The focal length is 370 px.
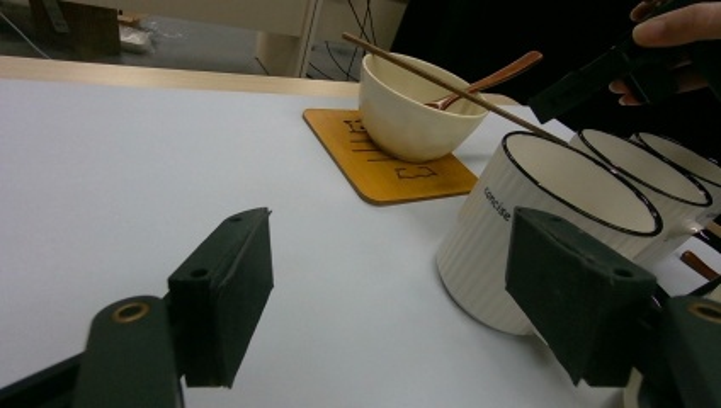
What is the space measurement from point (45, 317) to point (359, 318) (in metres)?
0.141

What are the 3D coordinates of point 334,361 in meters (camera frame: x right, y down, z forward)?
(-0.012, 0.076, 0.178)

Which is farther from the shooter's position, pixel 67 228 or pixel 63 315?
pixel 67 228

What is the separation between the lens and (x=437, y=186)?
32.5 centimetres

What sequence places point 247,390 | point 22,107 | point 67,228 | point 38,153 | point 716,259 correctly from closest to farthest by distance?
point 247,390 → point 67,228 → point 38,153 → point 22,107 → point 716,259

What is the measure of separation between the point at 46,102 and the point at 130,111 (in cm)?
5.0

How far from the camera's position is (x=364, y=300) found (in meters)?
0.211

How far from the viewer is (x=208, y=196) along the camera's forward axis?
23.5cm

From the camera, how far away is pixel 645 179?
27.0 centimetres

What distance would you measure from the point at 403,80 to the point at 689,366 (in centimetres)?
35.8

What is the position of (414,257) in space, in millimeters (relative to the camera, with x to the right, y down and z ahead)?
(38, 37, 251)

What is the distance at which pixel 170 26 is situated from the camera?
6.871ft

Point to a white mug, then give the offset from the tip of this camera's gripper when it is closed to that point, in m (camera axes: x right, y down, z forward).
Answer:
[487,254], offset (0.060, 0.021, 0.090)

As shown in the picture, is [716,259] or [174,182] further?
[716,259]

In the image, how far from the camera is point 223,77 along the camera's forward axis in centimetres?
41.1

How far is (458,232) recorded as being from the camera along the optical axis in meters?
0.223

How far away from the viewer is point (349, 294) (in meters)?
0.210

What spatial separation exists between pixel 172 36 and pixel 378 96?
2.163 meters
